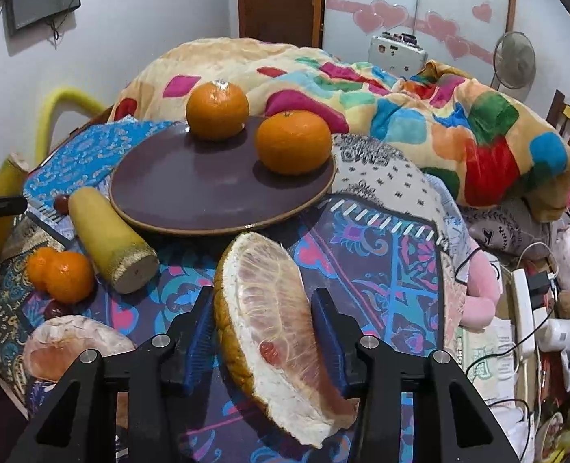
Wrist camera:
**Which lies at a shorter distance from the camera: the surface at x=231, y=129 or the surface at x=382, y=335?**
The surface at x=382, y=335.

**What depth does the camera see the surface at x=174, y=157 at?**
Around 8.9 inches.

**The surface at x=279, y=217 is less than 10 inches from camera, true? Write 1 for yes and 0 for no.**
1

